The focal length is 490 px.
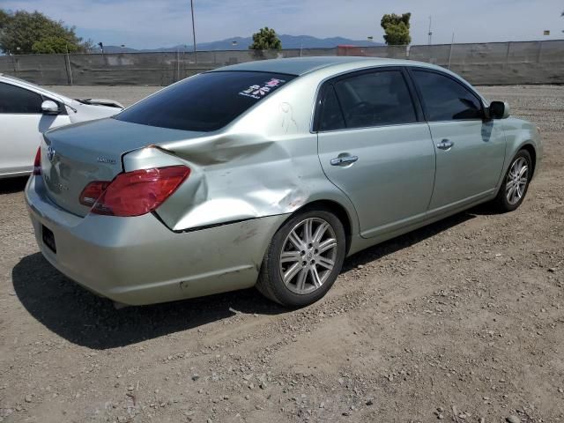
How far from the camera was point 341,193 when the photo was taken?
3.33m

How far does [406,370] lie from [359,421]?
50cm

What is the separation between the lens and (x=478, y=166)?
4469 millimetres

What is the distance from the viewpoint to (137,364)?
282 cm

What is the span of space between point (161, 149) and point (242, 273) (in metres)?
0.88

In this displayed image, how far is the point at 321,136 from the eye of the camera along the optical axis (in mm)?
3254

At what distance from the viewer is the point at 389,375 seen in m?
2.71

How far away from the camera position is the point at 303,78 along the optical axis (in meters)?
3.33

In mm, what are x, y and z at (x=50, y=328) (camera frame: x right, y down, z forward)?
(-1484, 749, 3170)

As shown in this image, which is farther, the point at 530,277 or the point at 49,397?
the point at 530,277

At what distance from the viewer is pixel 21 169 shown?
600cm

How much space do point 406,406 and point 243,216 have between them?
133 cm

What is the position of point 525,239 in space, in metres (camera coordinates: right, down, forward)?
(2.27, 0.26, 4.59)

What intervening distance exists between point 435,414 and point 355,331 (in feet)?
2.62

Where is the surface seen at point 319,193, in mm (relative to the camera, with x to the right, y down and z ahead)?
(241, -116, 3174)

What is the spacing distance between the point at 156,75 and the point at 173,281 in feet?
90.4

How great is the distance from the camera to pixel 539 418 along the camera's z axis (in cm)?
239

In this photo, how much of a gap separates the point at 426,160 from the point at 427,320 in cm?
130

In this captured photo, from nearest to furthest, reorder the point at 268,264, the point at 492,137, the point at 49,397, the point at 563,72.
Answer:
the point at 49,397 < the point at 268,264 < the point at 492,137 < the point at 563,72

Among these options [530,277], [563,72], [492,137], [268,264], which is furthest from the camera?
[563,72]

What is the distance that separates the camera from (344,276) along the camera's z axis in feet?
12.8

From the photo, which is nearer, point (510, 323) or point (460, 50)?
point (510, 323)
